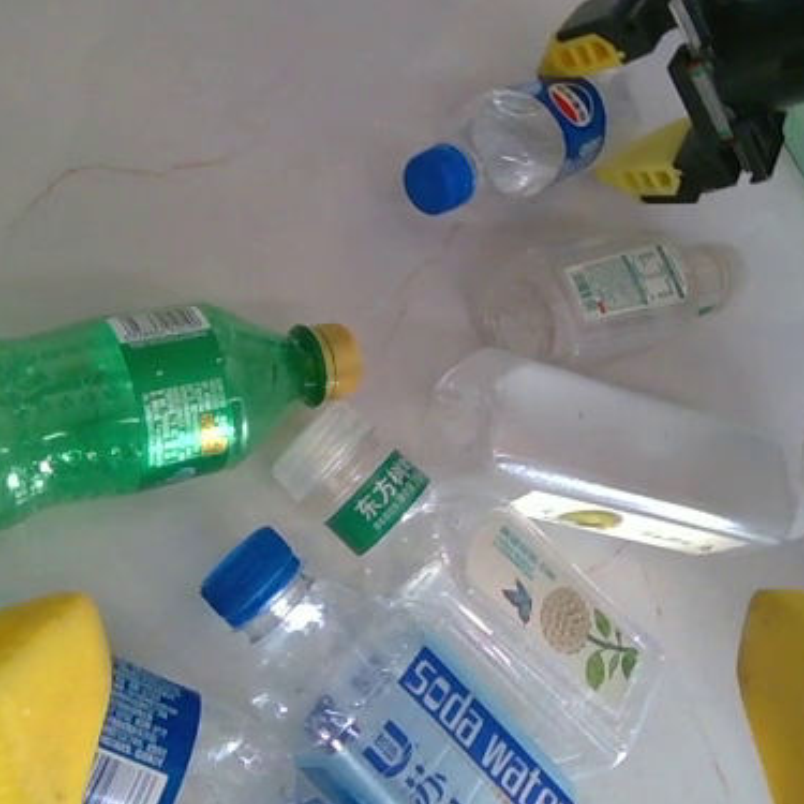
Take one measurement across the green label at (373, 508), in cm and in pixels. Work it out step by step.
True size ≈ 3.8 cm
Opposite edges: (341, 541), (414, 468)
Size in pixels = √((414 - 341)² + (541 - 468)²) = 103 px
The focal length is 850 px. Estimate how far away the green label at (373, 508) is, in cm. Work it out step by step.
Depth = focal length · true size / size in pixels = 850 · 3.8 / 103 = 31.4 cm
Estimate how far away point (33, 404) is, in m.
0.250
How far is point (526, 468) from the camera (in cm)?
33.4
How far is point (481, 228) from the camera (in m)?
0.445
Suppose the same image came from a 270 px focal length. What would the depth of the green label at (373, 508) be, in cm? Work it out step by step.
Depth = focal length · true size / size in pixels = 270 · 3.8 / 103 = 10.0 cm
